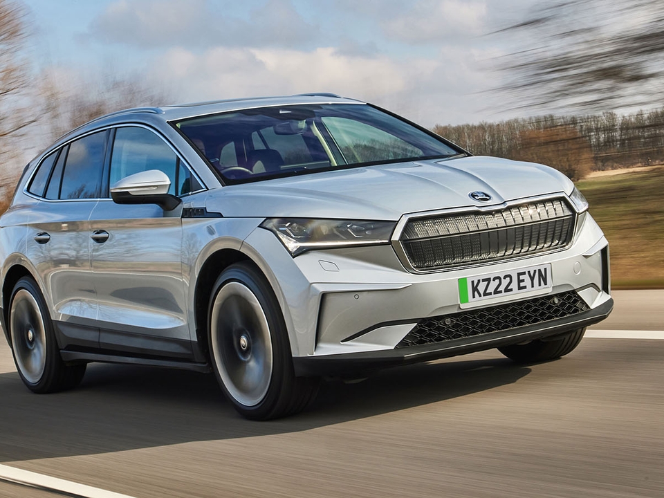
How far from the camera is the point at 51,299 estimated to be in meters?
6.84

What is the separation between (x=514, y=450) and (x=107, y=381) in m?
3.90

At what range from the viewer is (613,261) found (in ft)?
40.6

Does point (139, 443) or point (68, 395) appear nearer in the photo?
point (139, 443)

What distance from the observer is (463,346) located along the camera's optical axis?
4.68 meters

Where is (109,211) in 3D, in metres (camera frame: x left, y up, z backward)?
(1.28, 0.21, -6.09)

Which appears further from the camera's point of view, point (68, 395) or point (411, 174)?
point (68, 395)

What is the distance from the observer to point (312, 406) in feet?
17.7

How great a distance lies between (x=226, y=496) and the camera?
12.9ft

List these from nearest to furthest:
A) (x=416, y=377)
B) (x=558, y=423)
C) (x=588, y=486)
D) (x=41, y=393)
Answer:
(x=588, y=486) < (x=558, y=423) < (x=416, y=377) < (x=41, y=393)

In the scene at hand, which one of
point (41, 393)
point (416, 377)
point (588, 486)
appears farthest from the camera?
point (41, 393)

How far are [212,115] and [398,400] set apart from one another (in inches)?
77.2

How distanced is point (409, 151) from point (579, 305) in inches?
57.1

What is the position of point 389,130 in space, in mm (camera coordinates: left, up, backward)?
(-347, 712, -6318)

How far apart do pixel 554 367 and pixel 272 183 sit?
1891mm

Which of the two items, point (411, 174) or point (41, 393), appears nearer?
point (411, 174)

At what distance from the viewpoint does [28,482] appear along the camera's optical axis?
450cm

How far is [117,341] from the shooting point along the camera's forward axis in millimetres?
6108

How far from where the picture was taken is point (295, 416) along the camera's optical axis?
202 inches

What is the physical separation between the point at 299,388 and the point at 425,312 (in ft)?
2.40

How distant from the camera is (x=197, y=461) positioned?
14.8 ft

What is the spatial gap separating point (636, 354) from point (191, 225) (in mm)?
2592

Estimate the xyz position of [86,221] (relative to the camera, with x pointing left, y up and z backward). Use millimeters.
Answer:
(1468, 163, -6324)
